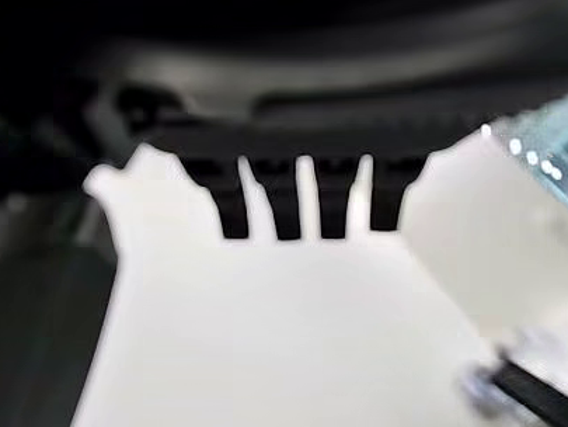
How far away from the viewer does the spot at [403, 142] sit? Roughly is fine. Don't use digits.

Eight centimetres.

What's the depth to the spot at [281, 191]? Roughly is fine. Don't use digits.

Eleven centimetres.

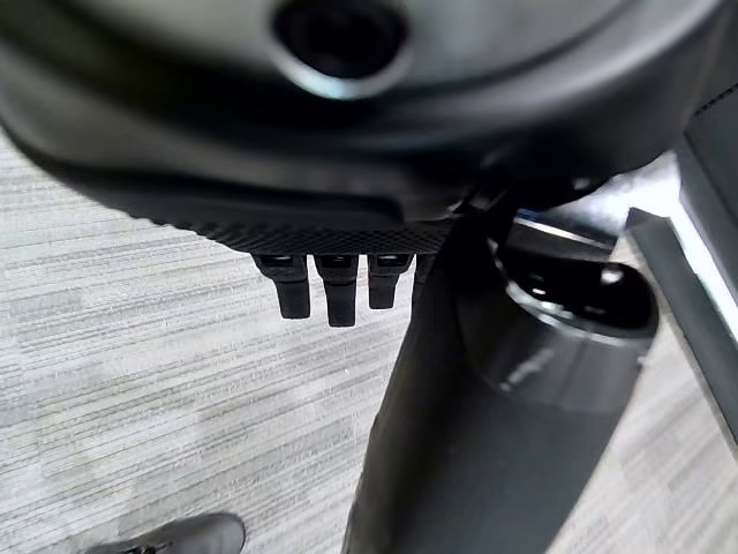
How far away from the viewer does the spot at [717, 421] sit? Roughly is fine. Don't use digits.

One hundred two centimetres.

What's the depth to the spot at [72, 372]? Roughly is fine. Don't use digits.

Forty-nine centimetres.

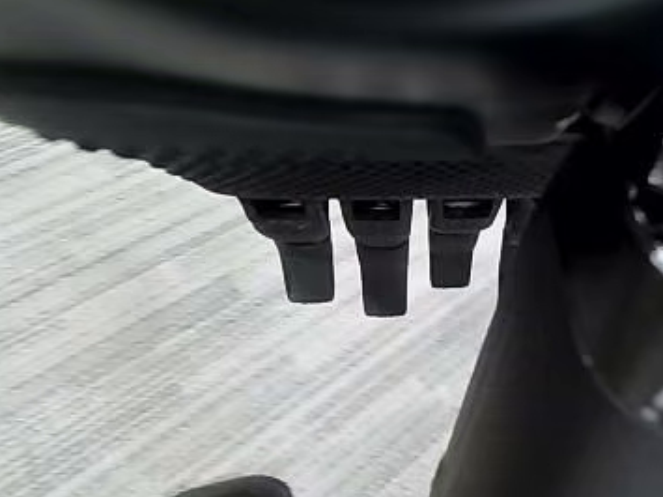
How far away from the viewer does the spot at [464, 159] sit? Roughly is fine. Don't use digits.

Seven centimetres.

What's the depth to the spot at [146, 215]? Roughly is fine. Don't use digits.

Seventy centimetres.

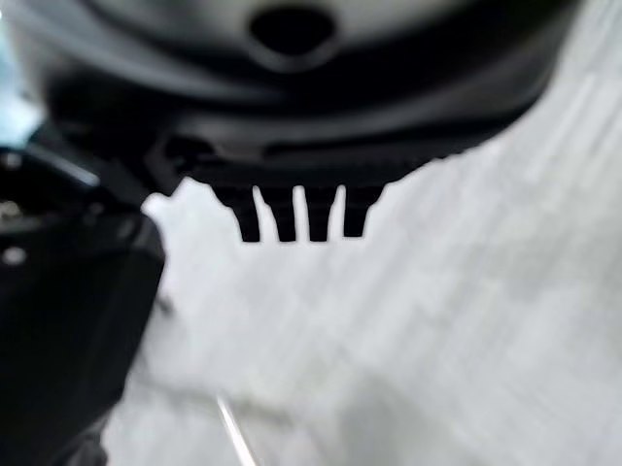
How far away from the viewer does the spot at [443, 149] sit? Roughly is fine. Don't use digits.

Seven centimetres.

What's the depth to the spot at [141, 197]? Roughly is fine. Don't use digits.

Nine centimetres.

